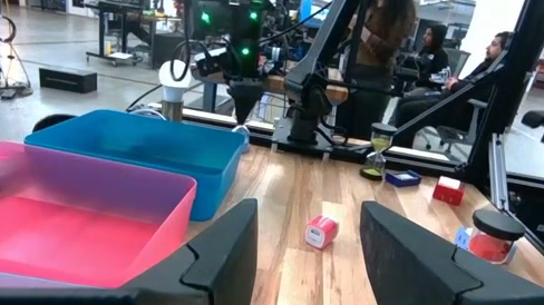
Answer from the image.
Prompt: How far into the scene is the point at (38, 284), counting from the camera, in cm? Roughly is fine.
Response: About 24 cm

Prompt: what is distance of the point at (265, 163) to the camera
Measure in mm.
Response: About 702 mm

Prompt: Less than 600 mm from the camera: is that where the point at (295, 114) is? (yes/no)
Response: No

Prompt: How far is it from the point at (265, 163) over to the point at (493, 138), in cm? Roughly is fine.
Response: About 46 cm

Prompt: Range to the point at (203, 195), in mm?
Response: About 451 mm

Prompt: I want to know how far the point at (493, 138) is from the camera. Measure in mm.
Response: About 718 mm

